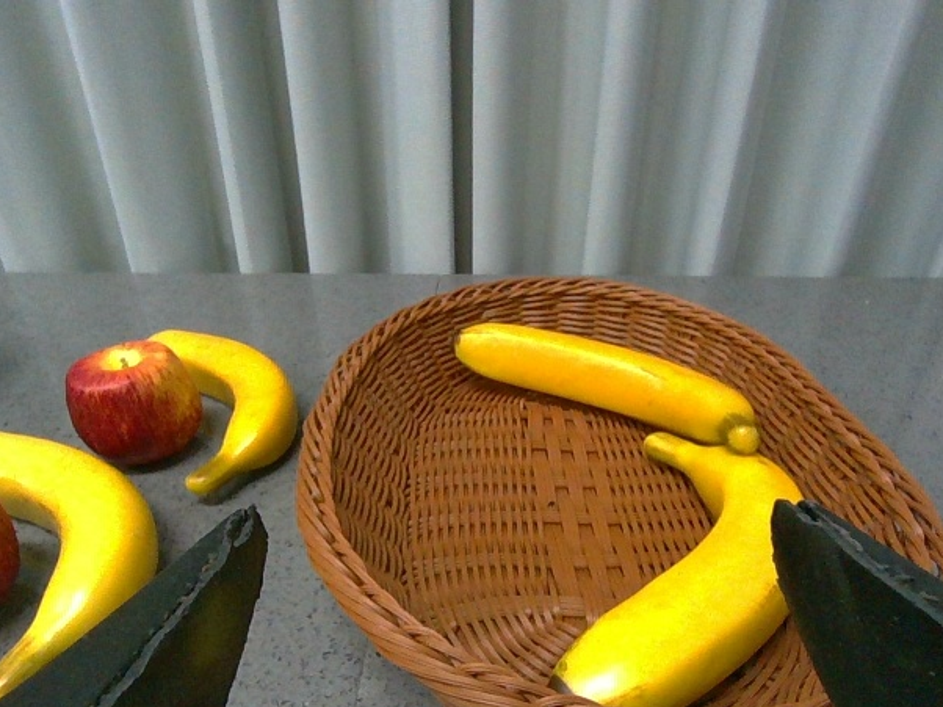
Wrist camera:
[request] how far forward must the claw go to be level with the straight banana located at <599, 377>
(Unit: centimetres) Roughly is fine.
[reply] 25
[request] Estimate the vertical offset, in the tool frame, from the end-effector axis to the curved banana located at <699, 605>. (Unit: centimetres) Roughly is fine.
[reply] down: 11
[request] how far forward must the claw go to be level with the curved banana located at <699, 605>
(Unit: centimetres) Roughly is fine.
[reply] 7
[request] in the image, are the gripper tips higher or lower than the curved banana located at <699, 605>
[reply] higher
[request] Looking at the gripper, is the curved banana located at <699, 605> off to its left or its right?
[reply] right
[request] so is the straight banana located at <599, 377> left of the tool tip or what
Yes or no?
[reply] no
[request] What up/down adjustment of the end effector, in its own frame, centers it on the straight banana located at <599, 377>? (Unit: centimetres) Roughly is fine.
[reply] down: 11
